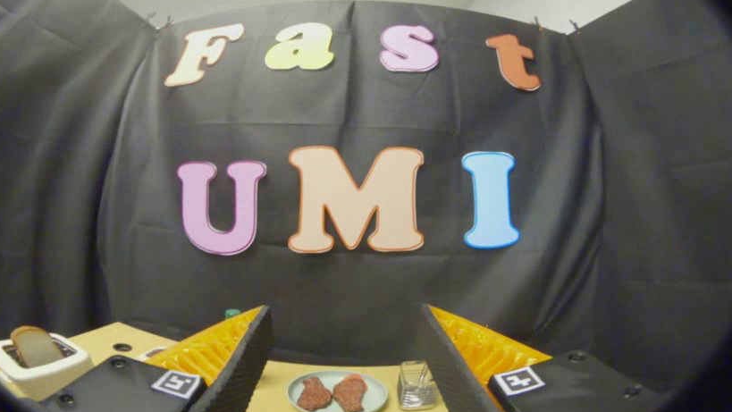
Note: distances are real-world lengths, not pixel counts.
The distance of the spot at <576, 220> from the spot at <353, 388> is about 0.849 meters.
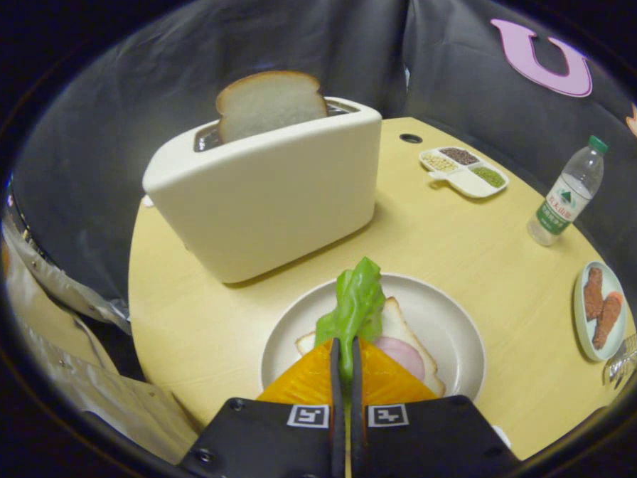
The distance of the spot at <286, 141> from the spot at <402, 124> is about 0.578 meters.
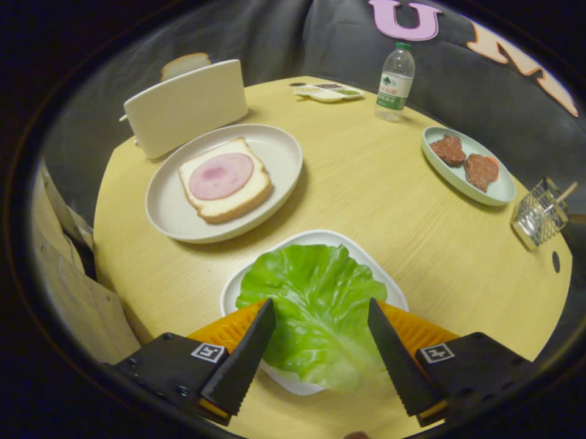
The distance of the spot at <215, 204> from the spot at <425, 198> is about 0.256 meters.
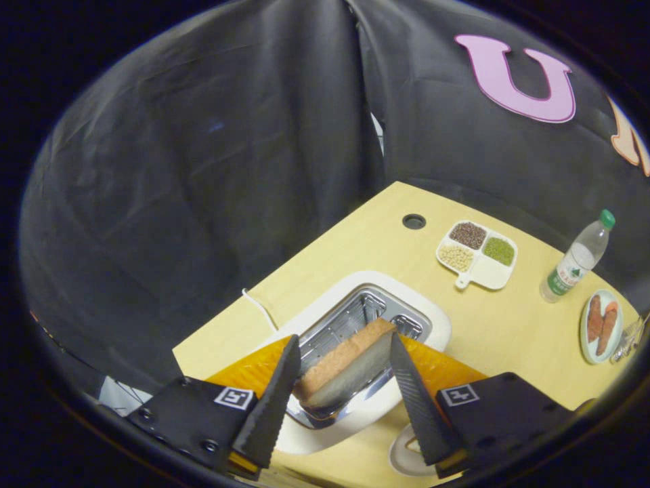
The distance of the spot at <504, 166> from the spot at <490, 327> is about 0.473 meters.
